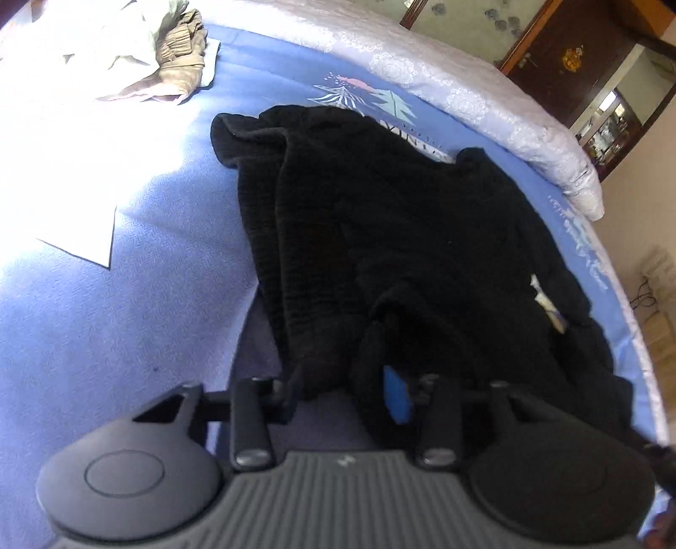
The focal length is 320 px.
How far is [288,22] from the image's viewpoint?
0.484 metres

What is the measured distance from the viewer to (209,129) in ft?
0.826

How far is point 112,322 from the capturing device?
0.436 ft

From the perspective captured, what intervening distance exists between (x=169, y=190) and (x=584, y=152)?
3.369 ft

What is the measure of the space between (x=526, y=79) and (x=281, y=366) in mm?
2472

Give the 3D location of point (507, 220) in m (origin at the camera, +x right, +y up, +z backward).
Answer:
(0.212, 0.090, -0.370)

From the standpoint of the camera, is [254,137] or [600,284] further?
[600,284]

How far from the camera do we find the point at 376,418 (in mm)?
151

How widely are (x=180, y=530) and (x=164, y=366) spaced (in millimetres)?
117

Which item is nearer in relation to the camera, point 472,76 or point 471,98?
point 471,98

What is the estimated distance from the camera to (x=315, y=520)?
1.68 inches

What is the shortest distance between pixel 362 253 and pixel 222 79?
1.067 feet

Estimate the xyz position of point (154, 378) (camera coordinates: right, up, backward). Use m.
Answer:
(-0.094, -0.043, -0.129)

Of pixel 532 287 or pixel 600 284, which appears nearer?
pixel 532 287

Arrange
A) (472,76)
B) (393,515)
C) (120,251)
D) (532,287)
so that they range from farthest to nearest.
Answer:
(472,76) > (532,287) > (120,251) > (393,515)

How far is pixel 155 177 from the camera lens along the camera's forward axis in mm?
196

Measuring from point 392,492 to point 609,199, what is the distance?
222.2 centimetres

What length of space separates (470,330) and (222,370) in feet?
0.541

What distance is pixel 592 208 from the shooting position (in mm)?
724

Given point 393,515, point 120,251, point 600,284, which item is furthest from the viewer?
point 600,284

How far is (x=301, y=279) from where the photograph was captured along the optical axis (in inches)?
6.98

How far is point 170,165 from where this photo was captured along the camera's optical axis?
20.9 cm

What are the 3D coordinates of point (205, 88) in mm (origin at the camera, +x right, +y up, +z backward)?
(-169, 242, -295)
